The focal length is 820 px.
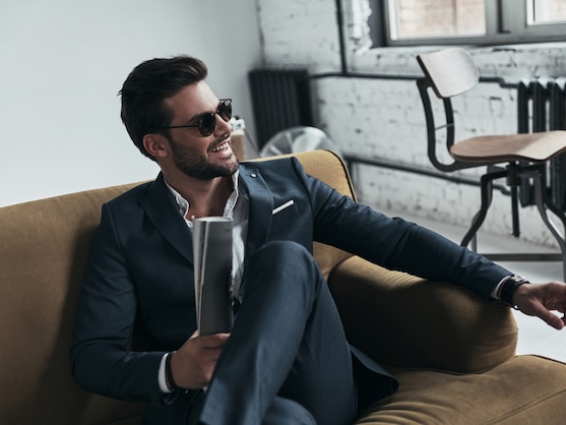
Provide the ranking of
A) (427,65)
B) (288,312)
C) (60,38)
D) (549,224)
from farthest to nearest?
(60,38)
(427,65)
(549,224)
(288,312)

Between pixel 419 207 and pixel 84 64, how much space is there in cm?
211

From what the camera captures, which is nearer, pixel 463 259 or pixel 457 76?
pixel 463 259

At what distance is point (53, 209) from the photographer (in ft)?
5.76

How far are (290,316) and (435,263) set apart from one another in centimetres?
44

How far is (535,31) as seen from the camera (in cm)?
380

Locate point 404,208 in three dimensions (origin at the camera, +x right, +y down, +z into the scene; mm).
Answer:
(699, -20, 4702)

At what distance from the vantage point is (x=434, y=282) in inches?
67.9

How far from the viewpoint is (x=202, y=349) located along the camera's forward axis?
4.60ft

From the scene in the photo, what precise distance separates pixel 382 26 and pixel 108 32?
64.1 inches

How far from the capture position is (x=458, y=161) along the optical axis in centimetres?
309

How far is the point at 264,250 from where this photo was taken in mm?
1516

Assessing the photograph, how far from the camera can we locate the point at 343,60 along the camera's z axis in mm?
4873

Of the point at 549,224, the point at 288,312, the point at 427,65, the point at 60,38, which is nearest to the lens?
the point at 288,312

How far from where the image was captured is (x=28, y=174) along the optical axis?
4.65 m

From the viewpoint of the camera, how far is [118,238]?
5.50 ft

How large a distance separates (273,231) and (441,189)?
2729 mm

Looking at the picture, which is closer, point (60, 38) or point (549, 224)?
point (549, 224)

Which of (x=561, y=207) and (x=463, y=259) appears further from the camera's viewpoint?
(x=561, y=207)

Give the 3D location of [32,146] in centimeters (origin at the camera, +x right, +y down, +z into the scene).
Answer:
(-142, -37, 465)

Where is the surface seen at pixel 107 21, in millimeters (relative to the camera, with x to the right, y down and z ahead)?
(-1044, -1132, 4886)

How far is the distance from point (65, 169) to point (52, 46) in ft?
2.31

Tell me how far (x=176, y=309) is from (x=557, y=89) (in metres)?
2.29
